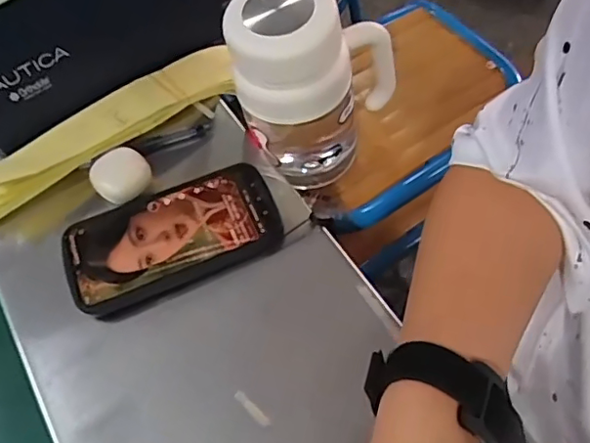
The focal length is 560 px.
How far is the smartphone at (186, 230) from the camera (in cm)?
45.4
